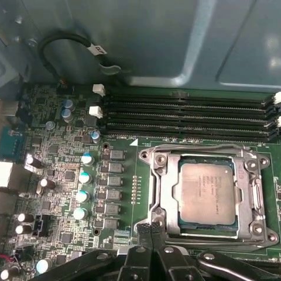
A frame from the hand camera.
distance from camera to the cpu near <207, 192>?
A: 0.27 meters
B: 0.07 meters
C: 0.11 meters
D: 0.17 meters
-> D
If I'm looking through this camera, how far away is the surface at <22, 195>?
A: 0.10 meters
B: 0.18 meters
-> B
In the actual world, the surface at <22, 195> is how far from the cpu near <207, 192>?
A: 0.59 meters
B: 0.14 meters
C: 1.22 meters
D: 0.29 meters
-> B
